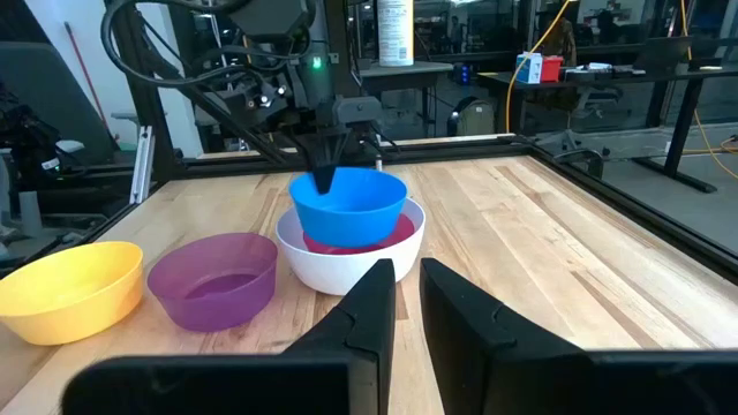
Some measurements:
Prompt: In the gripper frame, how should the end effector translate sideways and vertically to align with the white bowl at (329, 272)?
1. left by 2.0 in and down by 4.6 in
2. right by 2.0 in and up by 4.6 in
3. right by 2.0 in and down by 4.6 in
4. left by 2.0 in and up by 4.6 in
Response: 1

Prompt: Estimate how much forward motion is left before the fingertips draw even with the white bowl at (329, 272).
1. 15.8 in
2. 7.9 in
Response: 2

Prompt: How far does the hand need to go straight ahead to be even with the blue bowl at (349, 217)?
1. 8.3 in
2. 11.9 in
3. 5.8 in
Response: 1

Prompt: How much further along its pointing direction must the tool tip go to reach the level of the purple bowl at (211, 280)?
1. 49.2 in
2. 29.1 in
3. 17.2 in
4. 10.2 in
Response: 4

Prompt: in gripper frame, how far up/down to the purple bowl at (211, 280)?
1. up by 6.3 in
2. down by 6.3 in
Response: 2

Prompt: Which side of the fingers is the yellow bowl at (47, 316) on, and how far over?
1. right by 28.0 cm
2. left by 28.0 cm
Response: 2

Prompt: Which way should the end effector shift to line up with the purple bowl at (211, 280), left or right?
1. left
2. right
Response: 1

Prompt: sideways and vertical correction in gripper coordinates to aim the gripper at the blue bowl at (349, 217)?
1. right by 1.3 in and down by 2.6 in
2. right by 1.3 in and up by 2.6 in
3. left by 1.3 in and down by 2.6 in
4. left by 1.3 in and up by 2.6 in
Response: 3

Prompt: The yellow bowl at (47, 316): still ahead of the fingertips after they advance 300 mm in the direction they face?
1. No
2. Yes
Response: 1

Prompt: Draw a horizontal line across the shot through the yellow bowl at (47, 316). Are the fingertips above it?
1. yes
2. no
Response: 1

